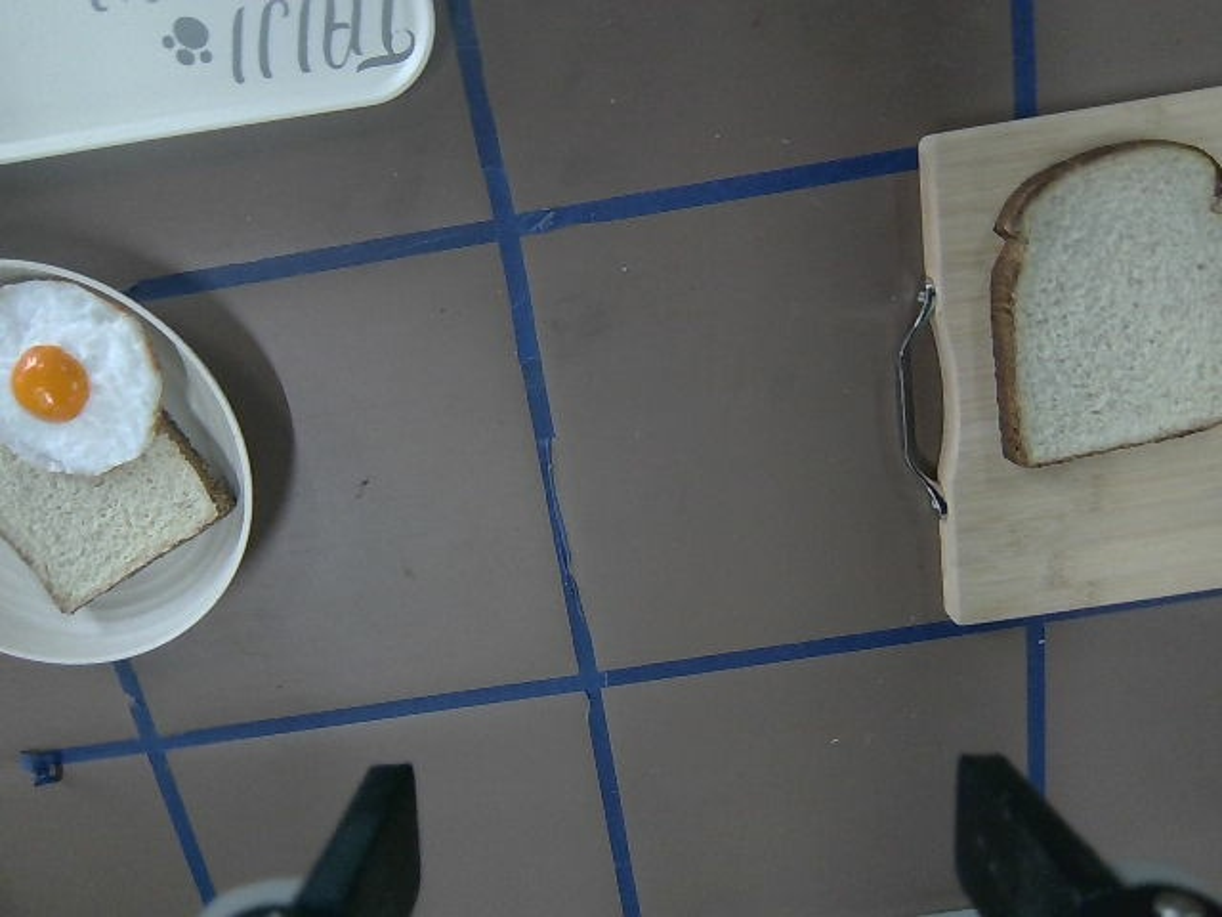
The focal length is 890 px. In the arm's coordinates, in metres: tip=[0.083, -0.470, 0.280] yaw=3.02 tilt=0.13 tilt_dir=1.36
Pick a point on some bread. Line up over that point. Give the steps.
Bread: at (1104, 291)
Going straight down, the gripper lands at: (646, 439)
Error right in the picture: about 0.202 m
Error up in the picture: about 0.068 m
Picture right, in the arm's axes = (cos(yaw), sin(yaw)) = (cos(3.02), sin(3.02)) = (-0.993, 0.121)
Picture up, in the arm's axes = (-sin(yaw), cos(yaw)) = (-0.121, -0.993)
Move = error right * picture right + error up * picture up = 0.202 * (-0.993, 0.121) + 0.068 * (-0.121, -0.993) = (-0.209, -0.043) m
New position = tip + move = (0.083, -0.470) + (-0.209, -0.043) = (-0.126, -0.513) m
Distance to move = sqrt((-0.209)^2 + (-0.043)^2) = 0.213 m
Already lined up (within 0.02 m)? 0.213 >= 0.02, so no
